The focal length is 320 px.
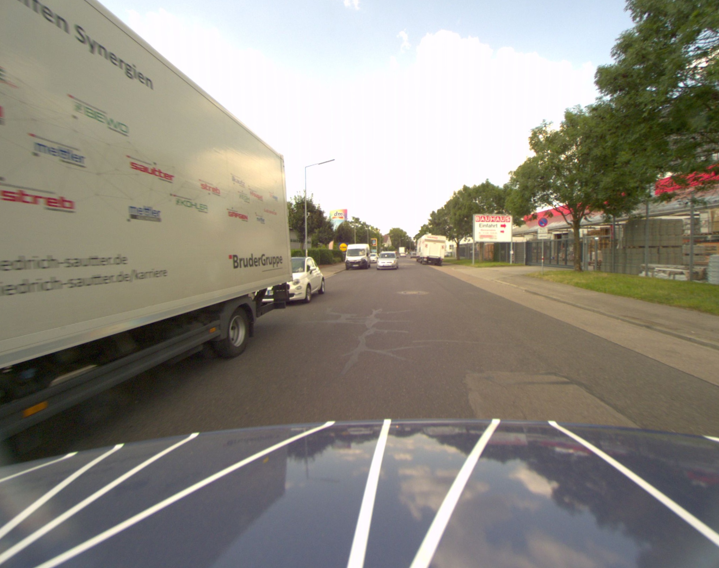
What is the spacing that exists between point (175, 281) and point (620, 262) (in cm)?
2278

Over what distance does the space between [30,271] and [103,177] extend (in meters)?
0.94

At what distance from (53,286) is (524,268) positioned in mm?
29226

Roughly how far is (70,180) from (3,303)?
96cm

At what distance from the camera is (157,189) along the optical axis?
11.1ft

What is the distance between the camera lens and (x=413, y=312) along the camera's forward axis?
842cm

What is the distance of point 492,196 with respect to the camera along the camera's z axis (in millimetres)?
32977

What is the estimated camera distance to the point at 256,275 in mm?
5528

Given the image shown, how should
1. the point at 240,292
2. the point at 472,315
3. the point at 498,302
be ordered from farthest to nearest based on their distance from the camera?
1. the point at 498,302
2. the point at 472,315
3. the point at 240,292

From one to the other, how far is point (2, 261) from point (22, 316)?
354mm

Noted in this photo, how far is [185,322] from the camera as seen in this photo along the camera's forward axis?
379cm

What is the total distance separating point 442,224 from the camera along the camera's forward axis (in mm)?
49420

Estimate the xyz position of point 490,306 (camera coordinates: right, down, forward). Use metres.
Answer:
(3.84, 0.65, 9.08)

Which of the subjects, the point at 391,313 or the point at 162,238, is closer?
the point at 162,238

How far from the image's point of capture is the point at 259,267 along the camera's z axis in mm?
5707

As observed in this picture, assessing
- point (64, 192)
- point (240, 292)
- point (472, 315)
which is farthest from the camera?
point (472, 315)

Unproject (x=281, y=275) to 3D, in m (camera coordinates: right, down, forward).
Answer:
(-1.57, -0.21, 6.78)

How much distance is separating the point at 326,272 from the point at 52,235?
2369 centimetres

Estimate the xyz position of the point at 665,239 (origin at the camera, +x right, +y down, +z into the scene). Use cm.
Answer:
(1693, -242, 1609)

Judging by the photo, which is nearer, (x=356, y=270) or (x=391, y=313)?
(x=391, y=313)

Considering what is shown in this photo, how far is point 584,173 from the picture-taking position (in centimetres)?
1549

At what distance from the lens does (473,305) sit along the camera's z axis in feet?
30.7

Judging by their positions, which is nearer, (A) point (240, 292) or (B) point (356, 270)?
(A) point (240, 292)
